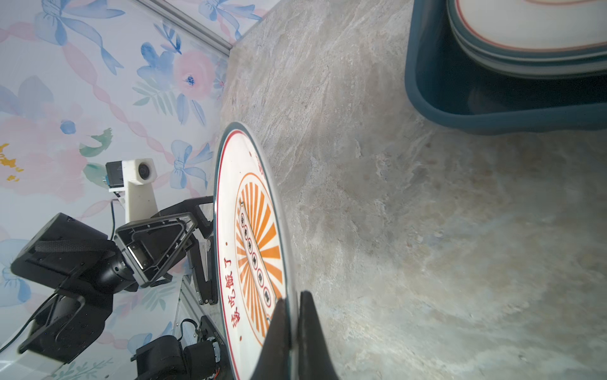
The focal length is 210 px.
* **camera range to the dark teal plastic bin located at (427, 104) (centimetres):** 15.8
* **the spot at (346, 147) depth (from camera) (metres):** 0.297
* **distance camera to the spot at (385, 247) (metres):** 0.238
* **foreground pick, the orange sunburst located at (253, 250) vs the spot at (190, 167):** orange sunburst located at (253, 250)
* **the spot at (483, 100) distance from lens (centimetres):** 18.7
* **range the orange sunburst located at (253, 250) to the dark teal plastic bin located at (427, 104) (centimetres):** 16.4
